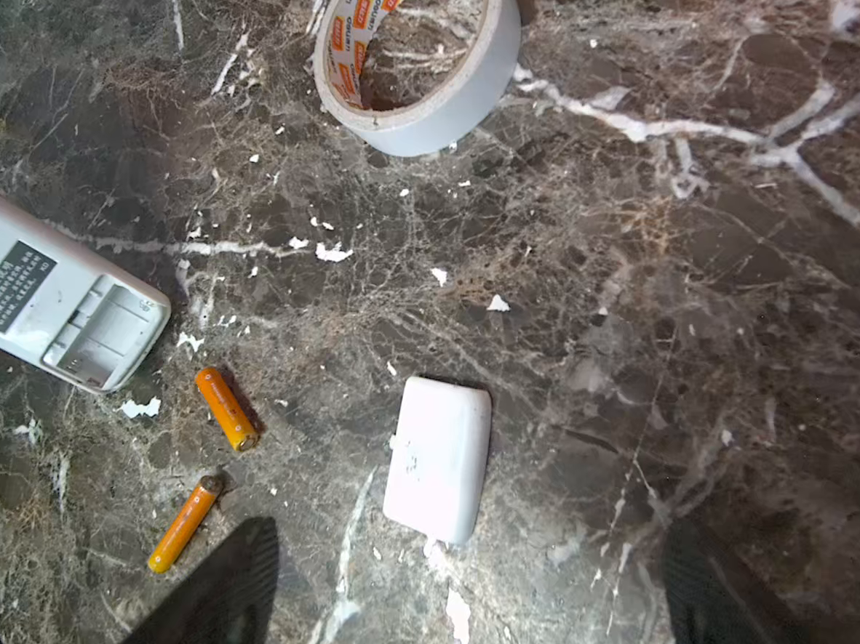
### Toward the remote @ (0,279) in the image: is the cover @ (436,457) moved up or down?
Up

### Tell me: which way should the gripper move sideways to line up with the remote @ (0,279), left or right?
Left

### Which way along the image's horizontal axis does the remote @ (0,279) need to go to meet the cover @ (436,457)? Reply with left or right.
Right

